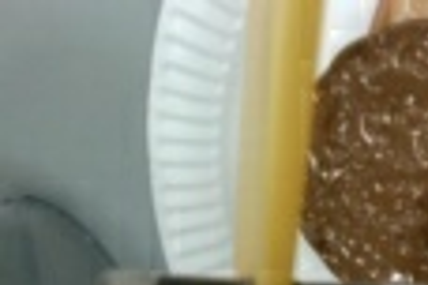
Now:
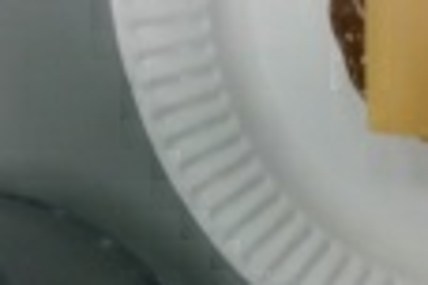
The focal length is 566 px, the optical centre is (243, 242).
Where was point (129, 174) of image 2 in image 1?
[144, 222]
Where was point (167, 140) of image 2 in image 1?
[165, 211]
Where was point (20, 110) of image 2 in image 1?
[79, 145]
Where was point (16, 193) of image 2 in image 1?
[62, 207]
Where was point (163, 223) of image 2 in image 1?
[159, 270]
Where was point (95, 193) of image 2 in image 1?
[117, 228]
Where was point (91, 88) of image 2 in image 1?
[132, 146]
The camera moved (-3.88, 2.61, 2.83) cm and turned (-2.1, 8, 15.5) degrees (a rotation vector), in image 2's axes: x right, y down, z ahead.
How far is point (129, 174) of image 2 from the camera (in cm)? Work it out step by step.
In image 1: (144, 222)
Lens distortion: small
Corrected for the turn = (144, 222) rotated by (2.1, -8, -15.5) degrees = (56, 239)
Disparity in x = 56 - 129 = -73 px
Pixels from centre = 56 - 243 = -187 px
Depth = (focal length · move right - pixels from centre · move ahead) / disparity = (566 · (-3.88) - (-187) · 2.83) / (-73) = (-2196.08 - (-529.21)) / (-73) = -1666.87 / (-73) = 22.8 cm
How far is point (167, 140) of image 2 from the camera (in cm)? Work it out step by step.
In image 1: (165, 211)
Lens distortion: small
Corrected for the turn = (165, 211) rotated by (2.1, -8, -15.5) degrees = (75, 223)
Disparity in x = 75 - 167 = -92 px
Pixels from centre = 75 - 243 = -168 px
Depth = (focal length · move right - pixels from centre · move ahead) / disparity = (566 · (-3.88) - (-168) · 2.83) / (-92) = (-2196.08 - (-475.44)) / (-92) = -1720.64 / (-92) = 18.7 cm
